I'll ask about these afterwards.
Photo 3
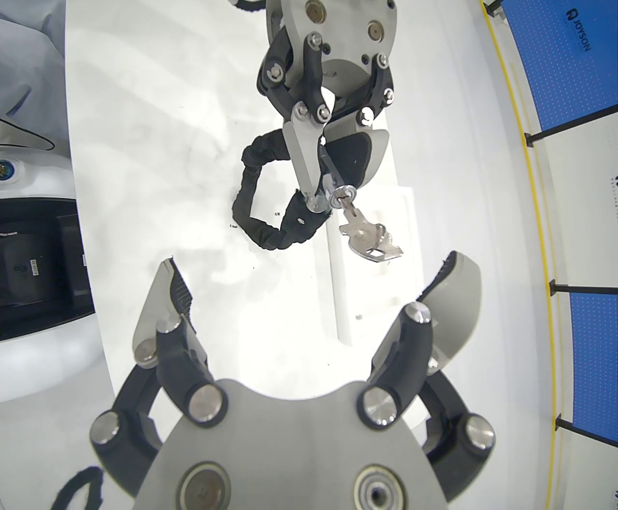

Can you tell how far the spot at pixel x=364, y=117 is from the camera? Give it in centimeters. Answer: 14.2 cm
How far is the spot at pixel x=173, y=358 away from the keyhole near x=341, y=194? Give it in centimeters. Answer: 11.8 cm
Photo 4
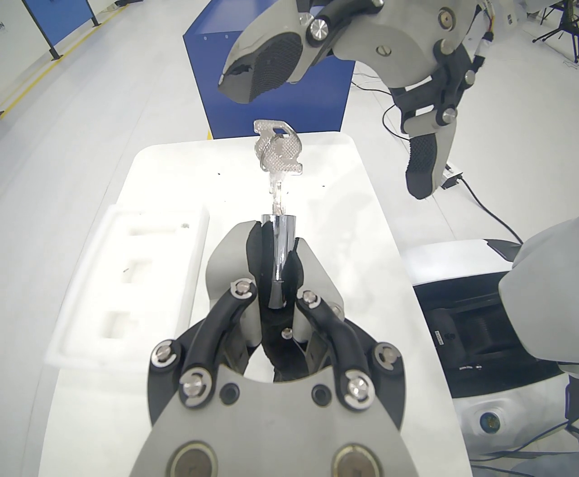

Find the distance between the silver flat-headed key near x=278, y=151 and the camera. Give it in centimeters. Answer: 12.1 cm
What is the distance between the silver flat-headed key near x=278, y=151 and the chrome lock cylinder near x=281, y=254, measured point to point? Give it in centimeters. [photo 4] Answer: 5.8 cm
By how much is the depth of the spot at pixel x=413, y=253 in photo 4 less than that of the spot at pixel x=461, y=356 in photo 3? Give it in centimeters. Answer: 77.5 cm
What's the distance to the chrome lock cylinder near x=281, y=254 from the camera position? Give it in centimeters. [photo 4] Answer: 11.0 cm
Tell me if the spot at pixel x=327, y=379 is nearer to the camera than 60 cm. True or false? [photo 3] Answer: True
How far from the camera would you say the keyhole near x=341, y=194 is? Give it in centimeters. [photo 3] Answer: 14.3 cm
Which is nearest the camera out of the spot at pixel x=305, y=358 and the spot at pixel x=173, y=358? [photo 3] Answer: The spot at pixel x=173, y=358
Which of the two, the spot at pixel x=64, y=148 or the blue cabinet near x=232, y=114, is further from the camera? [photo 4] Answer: The spot at pixel x=64, y=148
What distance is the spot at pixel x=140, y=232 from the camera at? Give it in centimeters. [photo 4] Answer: 41.9 cm
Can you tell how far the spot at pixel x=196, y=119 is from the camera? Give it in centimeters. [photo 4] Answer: 169.0 cm
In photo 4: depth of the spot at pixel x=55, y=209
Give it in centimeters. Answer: 128.1 cm
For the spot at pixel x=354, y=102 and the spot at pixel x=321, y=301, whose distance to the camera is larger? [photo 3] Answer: The spot at pixel x=321, y=301
